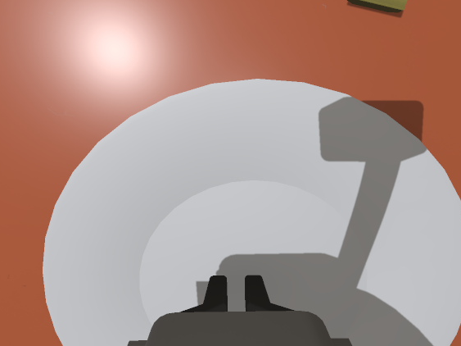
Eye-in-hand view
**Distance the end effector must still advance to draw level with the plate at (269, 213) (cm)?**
Around 0.8 cm.

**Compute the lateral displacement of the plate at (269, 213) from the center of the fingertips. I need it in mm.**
Right by 18 mm.

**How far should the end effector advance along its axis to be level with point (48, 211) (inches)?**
Around 0.5 in.

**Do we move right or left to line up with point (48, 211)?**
Left.

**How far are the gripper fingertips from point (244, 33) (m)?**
Around 0.131 m.

